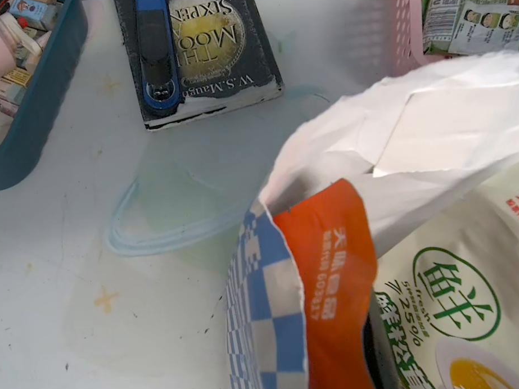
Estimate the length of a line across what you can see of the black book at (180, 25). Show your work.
Actual size ≈ 14.6 cm
Opposite edges: (124, 40), (256, 7)
Size in the image = sqrt((256 - 124)^2 + (40 - 7)^2) = 136 px
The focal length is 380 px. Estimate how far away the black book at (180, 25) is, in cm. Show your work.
Depth = focal length * actual size / size in the image = 380 * 14.6 / 136 = 40.8 cm
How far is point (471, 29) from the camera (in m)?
0.376
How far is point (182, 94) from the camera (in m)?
0.383
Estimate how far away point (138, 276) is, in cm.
35.5
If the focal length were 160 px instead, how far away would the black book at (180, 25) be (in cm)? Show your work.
Depth = focal length * actual size / size in the image = 160 * 14.6 / 136 = 17.2 cm
